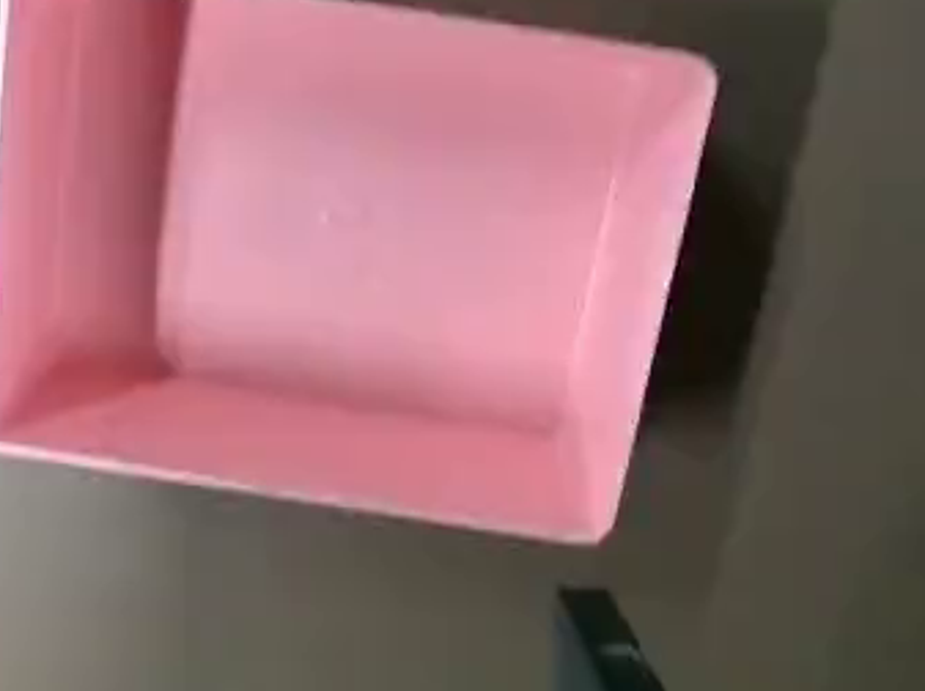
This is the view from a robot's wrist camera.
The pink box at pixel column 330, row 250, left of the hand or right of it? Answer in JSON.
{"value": "right"}
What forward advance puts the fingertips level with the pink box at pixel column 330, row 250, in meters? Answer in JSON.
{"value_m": 0.440}
